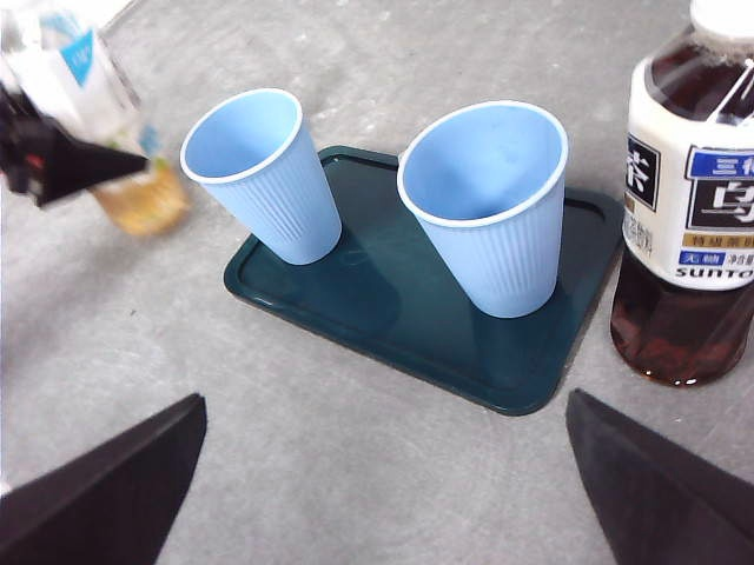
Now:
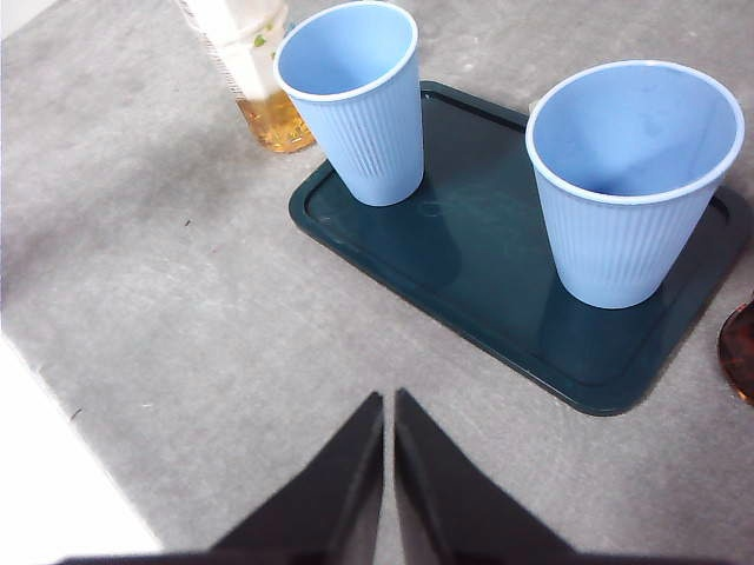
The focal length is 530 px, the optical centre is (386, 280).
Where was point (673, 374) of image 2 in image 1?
[579, 365]
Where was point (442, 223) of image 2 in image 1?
[363, 268]
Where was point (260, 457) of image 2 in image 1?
[223, 519]
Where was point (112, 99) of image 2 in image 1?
[52, 211]
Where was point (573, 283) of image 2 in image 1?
[478, 300]
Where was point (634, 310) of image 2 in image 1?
[536, 314]
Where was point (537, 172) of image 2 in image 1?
[411, 211]
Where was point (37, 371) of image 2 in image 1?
[3, 481]
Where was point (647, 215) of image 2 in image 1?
[504, 231]
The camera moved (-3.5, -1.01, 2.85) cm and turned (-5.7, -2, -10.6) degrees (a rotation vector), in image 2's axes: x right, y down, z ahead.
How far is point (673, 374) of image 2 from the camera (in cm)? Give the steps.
In image 1: (579, 365)
Lens distortion: small
Corrected for the turn = (579, 365) rotated by (5.7, 2, 10.6) degrees = (583, 348)
Disparity in x = 583 − 673 = -90 px
Pixels from centre = 583 − 386 = 197 px
Depth = (focal length × move right − pixels from centre × move ahead) / disparity = (530 × (-3.5) − 197 × 2.85) / (-90) = (-1855 − 561.45) / (-90) = -2416.45 / (-90) = 26.8 cm
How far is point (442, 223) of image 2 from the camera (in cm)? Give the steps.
In image 1: (363, 268)
Lens distortion: small
Corrected for the turn = (363, 268) rotated by (5.7, 2, 10.6) degrees = (389, 213)
Disparity in x = 389 − 442 = -53 px
Pixels from centre = 389 − 386 = 3 px
Depth = (focal length × move right − pixels from centre × move ahead) / disparity = (530 × (-3.5) − 3 × 2.85) / (-53) = (-1855 − 8.55) / (-53) = -1863.55 / (-53) = 35.2 cm
